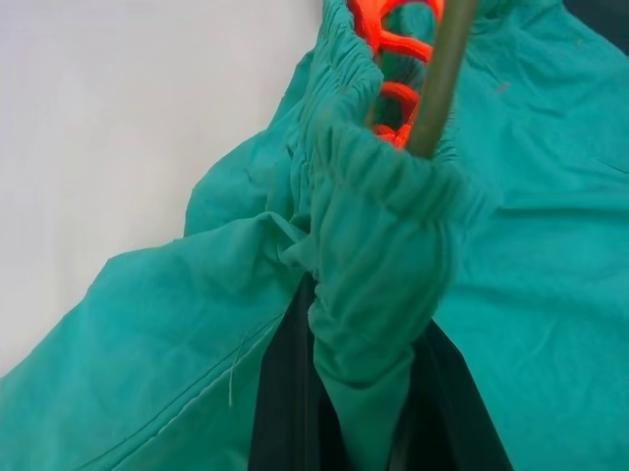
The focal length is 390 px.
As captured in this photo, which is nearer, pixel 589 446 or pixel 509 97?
pixel 589 446

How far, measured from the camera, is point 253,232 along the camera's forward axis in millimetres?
106

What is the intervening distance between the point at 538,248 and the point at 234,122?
176mm

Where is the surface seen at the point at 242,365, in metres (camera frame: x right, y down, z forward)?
(-0.019, 0.033, 0.102)

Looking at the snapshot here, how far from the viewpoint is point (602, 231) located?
6.77 inches

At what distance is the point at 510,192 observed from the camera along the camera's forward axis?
0.598 feet

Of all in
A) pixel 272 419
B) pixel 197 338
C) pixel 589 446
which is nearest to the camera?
pixel 272 419

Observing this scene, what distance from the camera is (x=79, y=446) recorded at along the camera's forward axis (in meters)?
0.107

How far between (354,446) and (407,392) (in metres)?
0.012

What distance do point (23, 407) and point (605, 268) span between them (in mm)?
222

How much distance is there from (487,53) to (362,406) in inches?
8.66

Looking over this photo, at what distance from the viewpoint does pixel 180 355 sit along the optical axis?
108 millimetres

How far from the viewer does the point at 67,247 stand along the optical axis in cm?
20.8

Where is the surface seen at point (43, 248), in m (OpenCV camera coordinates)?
(-0.147, 0.005, 0.209)

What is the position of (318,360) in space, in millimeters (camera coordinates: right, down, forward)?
(1, 19, 61)

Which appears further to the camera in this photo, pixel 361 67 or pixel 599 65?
pixel 599 65

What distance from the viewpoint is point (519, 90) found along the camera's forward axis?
0.209 metres

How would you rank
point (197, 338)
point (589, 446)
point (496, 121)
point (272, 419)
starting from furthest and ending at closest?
point (496, 121)
point (589, 446)
point (197, 338)
point (272, 419)

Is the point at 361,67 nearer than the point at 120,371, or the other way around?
the point at 361,67

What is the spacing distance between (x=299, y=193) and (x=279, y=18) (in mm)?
221

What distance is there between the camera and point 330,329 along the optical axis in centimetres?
6.2

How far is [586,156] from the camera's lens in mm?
191

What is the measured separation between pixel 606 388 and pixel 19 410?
20.4 cm
